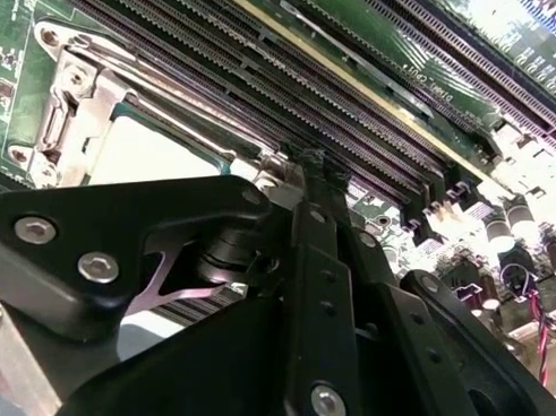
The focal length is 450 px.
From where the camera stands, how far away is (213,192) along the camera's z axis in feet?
0.353

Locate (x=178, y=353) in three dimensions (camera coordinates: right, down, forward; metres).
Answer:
(-0.015, 0.022, 0.068)

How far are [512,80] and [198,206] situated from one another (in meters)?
0.085

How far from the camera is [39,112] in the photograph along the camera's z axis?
0.157 metres

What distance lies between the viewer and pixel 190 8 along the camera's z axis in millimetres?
122

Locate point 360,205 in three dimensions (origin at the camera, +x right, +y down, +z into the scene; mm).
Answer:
(30, -1, 164)

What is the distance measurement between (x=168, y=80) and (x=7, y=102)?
0.064 metres

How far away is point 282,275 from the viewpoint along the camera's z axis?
96mm

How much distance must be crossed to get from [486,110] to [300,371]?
0.103 m

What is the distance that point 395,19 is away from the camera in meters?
0.109

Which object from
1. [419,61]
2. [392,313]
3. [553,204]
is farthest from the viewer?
[553,204]

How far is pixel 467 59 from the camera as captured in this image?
0.374ft

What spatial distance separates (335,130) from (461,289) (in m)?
0.082

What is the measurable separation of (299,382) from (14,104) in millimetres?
146

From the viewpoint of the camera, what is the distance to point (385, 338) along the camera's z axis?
87mm

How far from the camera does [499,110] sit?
13.0 cm

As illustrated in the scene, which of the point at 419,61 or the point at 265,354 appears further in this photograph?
the point at 419,61

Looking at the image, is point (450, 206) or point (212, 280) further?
point (450, 206)

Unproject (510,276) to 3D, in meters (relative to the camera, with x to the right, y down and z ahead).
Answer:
(0.083, 0.025, 0.160)

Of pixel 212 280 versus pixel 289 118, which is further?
pixel 289 118

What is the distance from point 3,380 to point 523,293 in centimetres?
15.1

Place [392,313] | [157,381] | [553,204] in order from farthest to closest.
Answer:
[553,204] → [392,313] → [157,381]

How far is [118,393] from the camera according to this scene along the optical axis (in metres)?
0.058
